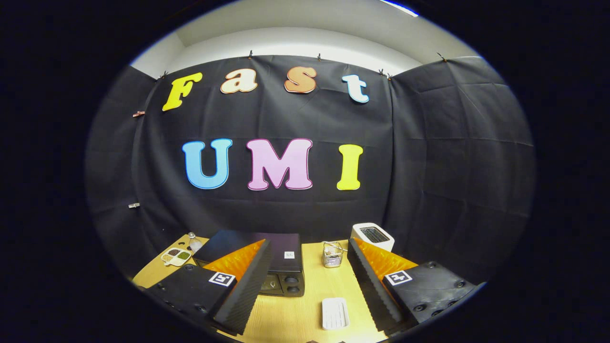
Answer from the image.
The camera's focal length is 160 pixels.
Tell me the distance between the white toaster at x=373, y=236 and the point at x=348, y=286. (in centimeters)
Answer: approx 23.9cm
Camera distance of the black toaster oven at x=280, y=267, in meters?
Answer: 0.333m from the camera.
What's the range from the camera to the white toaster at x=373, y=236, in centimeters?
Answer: Looks like 52.4cm.
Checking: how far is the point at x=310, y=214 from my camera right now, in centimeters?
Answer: Looks like 89.5cm.
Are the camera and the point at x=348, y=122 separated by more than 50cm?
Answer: yes
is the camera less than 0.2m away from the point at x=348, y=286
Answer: no
